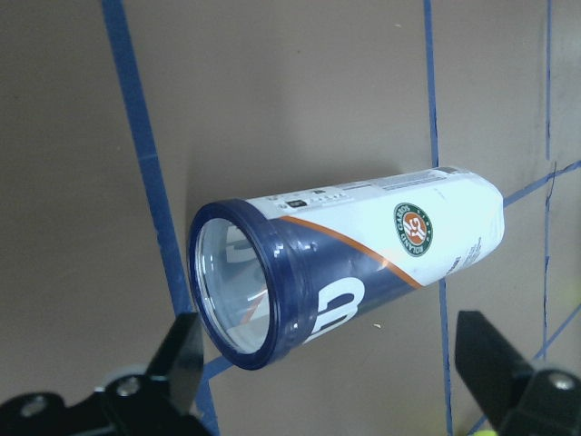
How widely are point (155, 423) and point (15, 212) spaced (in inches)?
5.15

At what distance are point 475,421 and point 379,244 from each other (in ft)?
1.223

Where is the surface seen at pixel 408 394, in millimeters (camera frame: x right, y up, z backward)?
(98, -158, -375)

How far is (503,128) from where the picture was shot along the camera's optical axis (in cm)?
43.3

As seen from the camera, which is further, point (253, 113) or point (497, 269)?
point (497, 269)

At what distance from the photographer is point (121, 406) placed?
0.092 m

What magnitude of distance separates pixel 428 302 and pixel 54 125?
31.8 cm

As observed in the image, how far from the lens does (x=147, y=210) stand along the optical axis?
0.206 meters

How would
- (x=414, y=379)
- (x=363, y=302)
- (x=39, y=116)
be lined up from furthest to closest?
(x=414, y=379), (x=363, y=302), (x=39, y=116)

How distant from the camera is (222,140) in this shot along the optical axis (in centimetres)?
22.8

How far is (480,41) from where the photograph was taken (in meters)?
0.387

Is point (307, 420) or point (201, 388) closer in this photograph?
point (201, 388)

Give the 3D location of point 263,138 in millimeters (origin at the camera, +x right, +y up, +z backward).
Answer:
(-20, 45, -245)

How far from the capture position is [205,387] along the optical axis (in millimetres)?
238

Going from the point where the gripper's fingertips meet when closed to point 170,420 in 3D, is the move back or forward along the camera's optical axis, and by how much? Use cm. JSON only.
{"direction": "back", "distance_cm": 7.7}

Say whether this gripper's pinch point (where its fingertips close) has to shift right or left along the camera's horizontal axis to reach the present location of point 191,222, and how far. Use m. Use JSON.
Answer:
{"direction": "left", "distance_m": 0.067}

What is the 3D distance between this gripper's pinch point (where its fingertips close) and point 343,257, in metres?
0.037

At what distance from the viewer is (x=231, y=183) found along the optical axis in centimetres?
23.5

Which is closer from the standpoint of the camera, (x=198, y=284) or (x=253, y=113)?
(x=198, y=284)

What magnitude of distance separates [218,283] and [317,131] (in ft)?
0.392

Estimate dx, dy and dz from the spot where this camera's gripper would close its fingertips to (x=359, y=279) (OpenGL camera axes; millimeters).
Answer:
(17, 10, -37)

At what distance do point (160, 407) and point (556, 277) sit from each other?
2.067ft

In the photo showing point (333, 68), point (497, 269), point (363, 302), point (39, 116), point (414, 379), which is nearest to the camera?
point (39, 116)

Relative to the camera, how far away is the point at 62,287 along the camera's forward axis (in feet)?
0.607

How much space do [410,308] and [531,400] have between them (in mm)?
274

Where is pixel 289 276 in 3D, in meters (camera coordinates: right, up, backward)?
(-0.004, -0.024, -0.169)

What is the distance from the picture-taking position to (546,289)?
565 millimetres
